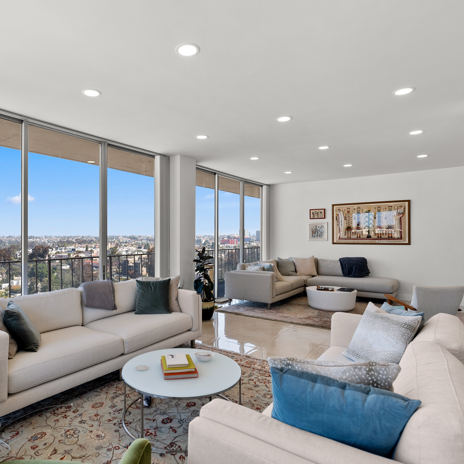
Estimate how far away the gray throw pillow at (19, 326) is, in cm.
259.6
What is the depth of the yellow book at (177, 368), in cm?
228.5
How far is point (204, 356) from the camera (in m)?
2.566
